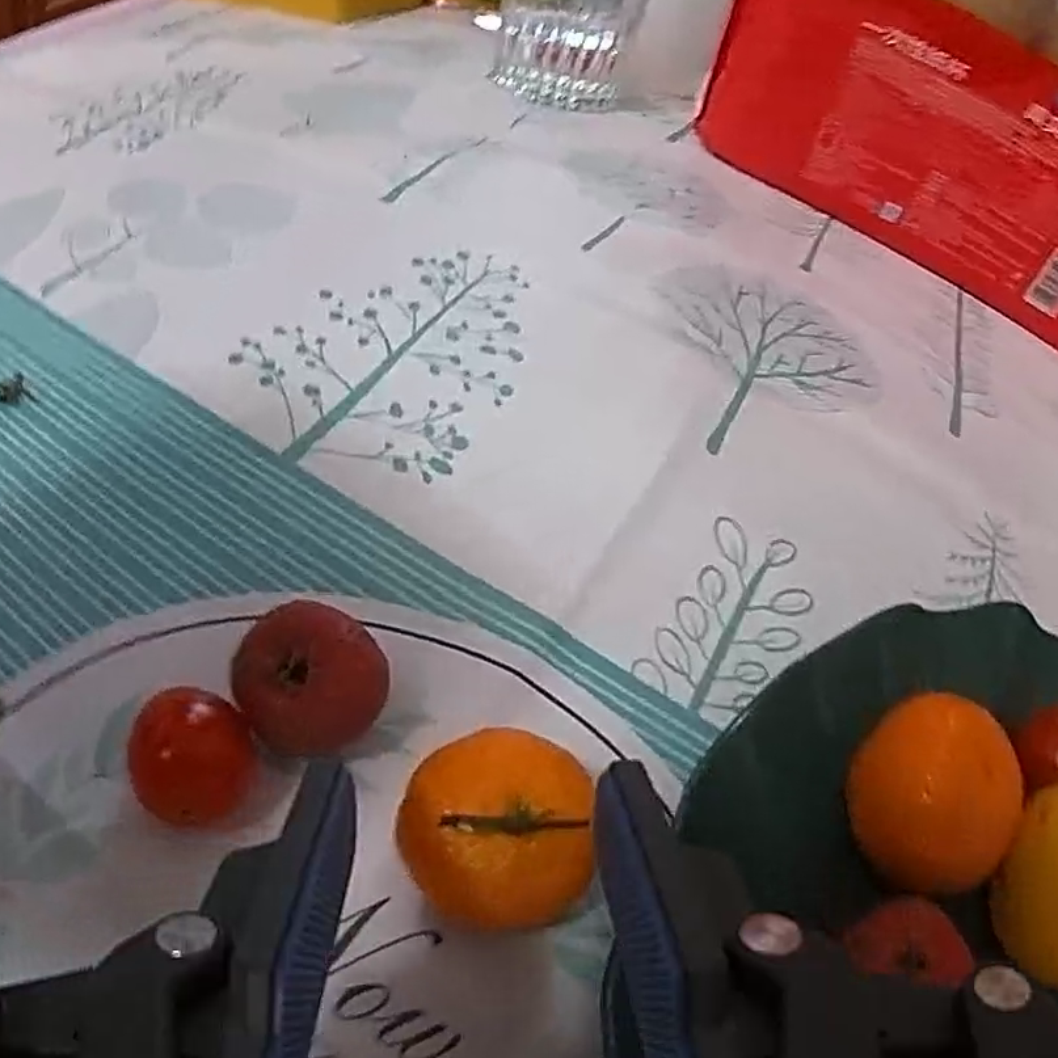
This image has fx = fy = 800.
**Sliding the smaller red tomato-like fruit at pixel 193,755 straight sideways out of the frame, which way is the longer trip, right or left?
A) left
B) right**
B) right

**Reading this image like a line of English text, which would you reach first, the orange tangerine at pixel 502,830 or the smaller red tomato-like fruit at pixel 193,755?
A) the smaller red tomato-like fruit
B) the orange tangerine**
A) the smaller red tomato-like fruit

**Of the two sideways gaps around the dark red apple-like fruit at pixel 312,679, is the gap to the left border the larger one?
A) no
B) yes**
A) no

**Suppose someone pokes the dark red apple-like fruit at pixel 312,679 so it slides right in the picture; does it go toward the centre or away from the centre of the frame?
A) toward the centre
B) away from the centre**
A) toward the centre

